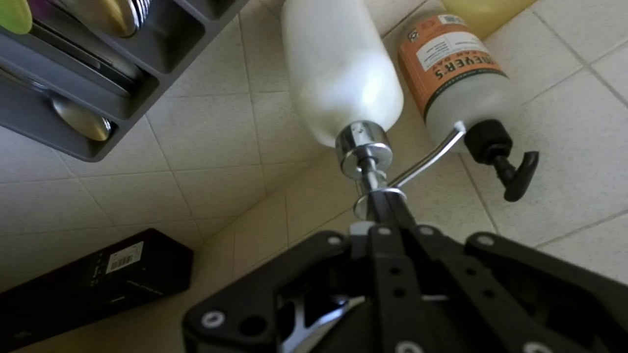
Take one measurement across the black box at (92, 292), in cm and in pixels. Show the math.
Real size ≈ 10.2 cm
Edge pixels: (81, 258), (102, 319)
Size in the image = √((102 - 81)² + (319 - 258)²) = 65 px
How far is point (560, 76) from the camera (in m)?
0.28
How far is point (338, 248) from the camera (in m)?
0.12
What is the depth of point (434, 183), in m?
0.32
